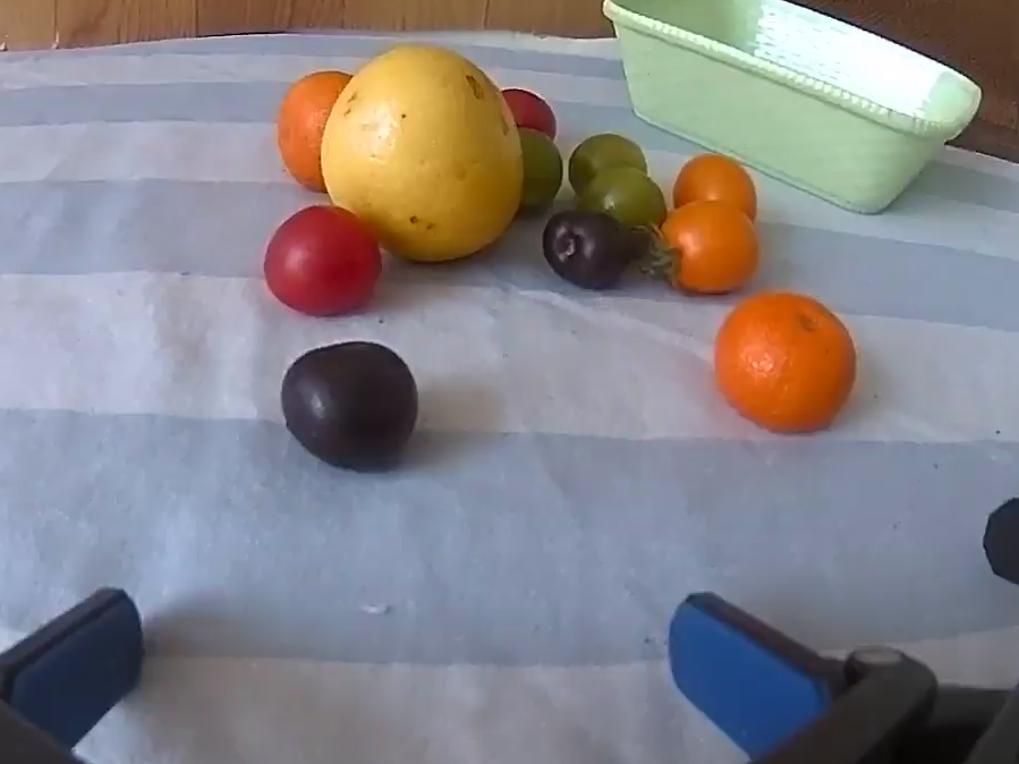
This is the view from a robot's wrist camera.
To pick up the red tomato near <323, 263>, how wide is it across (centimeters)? Roughly 3 centimeters.
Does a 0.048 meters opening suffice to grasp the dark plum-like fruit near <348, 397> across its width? yep
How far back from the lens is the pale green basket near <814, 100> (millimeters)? I'd estimate 294 millimeters.
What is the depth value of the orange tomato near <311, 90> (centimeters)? About 26 centimeters.
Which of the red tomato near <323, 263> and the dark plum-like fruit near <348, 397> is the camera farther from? The red tomato is further.
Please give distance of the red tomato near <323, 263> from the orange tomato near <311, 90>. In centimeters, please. 9 centimeters
